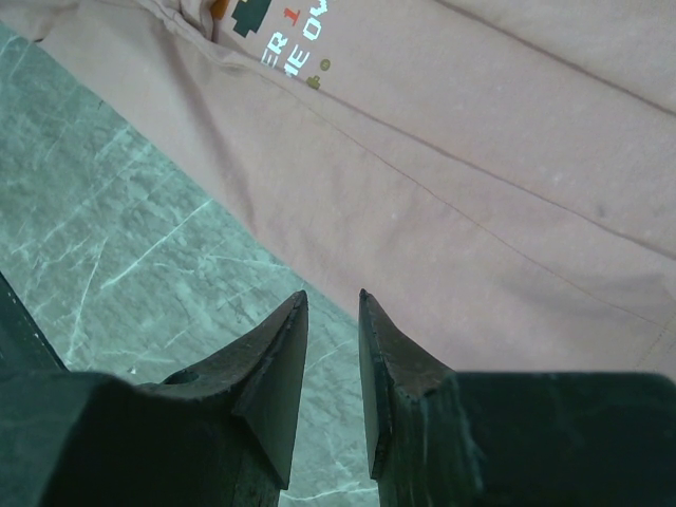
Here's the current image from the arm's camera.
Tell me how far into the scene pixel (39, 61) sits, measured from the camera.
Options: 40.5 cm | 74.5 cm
40.5 cm
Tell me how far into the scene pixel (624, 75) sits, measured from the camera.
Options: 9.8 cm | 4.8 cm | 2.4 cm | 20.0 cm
20.0 cm
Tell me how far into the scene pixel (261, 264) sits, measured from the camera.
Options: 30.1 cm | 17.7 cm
30.1 cm
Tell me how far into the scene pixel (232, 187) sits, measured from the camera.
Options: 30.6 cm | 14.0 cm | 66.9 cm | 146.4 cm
30.6 cm
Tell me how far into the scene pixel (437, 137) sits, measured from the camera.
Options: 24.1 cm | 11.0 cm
24.1 cm
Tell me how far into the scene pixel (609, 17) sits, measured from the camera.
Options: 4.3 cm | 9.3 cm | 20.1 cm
20.1 cm
